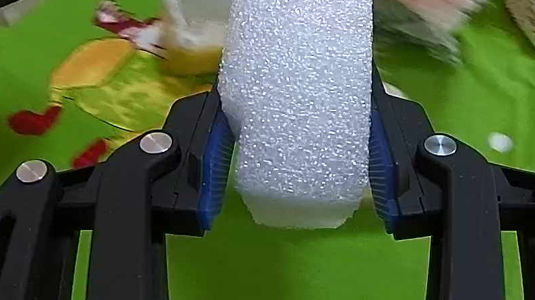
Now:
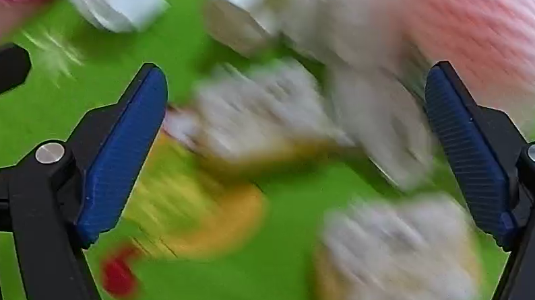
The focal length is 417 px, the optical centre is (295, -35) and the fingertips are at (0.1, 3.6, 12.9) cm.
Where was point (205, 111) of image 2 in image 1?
[171, 13]
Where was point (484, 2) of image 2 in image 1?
out of view
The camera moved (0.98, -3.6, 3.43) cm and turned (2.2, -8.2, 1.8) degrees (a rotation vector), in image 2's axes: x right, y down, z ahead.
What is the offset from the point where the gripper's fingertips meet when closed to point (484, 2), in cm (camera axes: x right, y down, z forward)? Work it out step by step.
Match in image 1: out of view, so can't triangulate
Estimated depth ≈ 15.6 cm
Right of the camera ≈ 7.6 cm
Down from the camera ≈ 1.5 cm
Offset = (right, down, depth) - fingertips = (7.6, 1.5, 15.6) - (0.1, 3.6, 12.9) = (7.5, -2.1, 2.7) cm
Would the fingertips close on that exact spot? no
